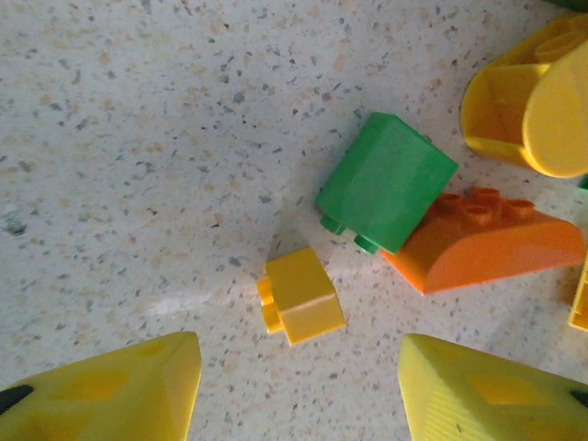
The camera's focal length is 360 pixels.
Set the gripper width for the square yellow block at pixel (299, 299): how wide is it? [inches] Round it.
The physical width of the square yellow block at pixel (299, 299) comes out to 1 in.
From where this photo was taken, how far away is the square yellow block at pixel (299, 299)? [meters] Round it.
The distance between the lens and the square yellow block at pixel (299, 299) is 0.11 m.
